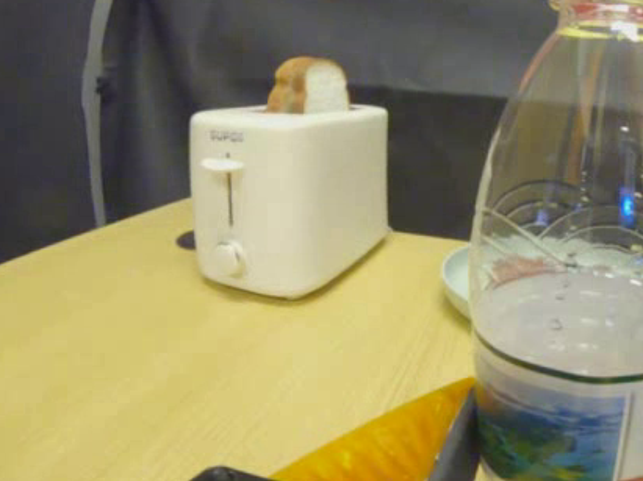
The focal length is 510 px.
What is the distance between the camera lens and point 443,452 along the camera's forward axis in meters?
0.111

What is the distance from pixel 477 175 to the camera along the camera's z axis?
0.588 meters

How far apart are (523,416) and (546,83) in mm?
83

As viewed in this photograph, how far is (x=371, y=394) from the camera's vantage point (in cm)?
30.9

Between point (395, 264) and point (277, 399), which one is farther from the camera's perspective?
point (395, 264)

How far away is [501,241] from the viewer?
100 millimetres

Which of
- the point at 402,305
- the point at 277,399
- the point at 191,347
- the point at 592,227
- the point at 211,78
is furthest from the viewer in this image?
the point at 211,78

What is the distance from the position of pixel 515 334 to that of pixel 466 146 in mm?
525

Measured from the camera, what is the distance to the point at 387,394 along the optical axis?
1.012ft

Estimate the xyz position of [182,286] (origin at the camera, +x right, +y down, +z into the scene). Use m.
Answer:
(-0.135, 0.049, 0.465)

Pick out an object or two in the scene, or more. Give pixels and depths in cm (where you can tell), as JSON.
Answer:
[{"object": "orange mat", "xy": [363, 455], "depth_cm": 11.4}, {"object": "wooden worktop", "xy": [83, 369]}, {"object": "white toaster", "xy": [287, 195], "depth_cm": 40.5}, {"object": "clear plastic bottle", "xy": [592, 291]}, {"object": "pale plate", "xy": [459, 278]}]

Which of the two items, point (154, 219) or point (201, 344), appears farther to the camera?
point (154, 219)

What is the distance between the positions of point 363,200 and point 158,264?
230mm

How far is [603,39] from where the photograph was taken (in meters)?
0.084

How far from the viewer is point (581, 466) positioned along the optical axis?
9.4cm

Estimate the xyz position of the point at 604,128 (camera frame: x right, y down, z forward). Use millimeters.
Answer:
(52, -24, 82)

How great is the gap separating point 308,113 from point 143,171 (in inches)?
18.47

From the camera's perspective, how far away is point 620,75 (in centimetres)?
8.2
